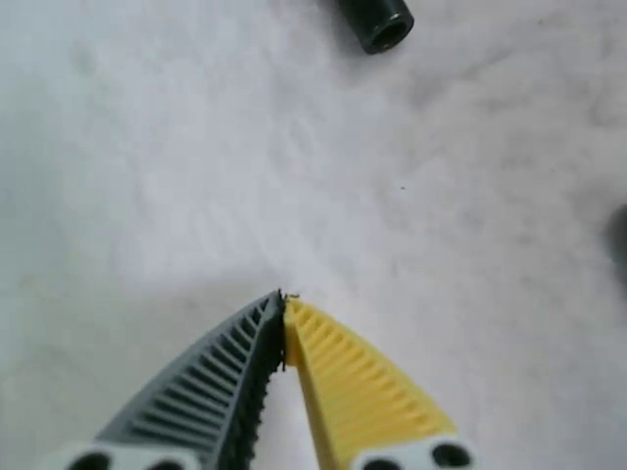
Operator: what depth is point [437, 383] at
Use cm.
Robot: Around 13 centimeters
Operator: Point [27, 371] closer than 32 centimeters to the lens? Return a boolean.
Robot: True
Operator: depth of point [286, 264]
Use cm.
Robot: Around 14 centimeters
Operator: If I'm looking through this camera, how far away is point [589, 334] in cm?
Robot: Around 13 centimeters
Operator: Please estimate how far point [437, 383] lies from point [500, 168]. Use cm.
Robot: Around 7 centimeters
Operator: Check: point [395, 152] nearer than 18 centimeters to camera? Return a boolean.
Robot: True
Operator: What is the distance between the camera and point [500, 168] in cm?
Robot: Around 14 centimeters
